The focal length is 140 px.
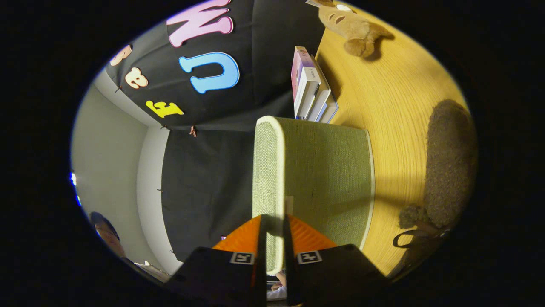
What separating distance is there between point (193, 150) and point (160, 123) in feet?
1.88

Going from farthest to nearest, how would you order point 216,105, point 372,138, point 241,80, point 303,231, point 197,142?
point 197,142 → point 216,105 → point 241,80 → point 372,138 → point 303,231

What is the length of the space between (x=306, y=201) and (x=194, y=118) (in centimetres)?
124.4

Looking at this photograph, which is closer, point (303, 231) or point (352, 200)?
point (303, 231)

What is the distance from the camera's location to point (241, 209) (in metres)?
1.02

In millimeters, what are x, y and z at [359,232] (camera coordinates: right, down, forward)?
(130, 130, 158)

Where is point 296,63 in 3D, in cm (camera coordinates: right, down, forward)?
(6.0, -31.9, 31.1)

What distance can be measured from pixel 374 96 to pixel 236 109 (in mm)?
927

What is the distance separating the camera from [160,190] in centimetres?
112.7

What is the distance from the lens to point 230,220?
3.317 feet

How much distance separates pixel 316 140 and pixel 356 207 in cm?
12.1

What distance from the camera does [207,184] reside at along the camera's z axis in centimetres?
108.1

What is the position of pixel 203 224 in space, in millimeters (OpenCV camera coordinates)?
(-661, 680, 1020)

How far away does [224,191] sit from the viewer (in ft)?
3.47

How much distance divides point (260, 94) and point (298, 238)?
0.84m

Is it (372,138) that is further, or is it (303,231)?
(372,138)

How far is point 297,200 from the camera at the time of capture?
14.4cm

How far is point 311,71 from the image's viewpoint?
234 mm

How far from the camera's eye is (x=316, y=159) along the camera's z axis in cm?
15.8

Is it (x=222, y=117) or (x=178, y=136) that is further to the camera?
(x=178, y=136)

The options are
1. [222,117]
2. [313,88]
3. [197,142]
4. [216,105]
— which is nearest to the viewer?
[313,88]

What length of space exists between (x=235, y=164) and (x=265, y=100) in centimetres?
60.8

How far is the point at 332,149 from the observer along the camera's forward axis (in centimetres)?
16.6
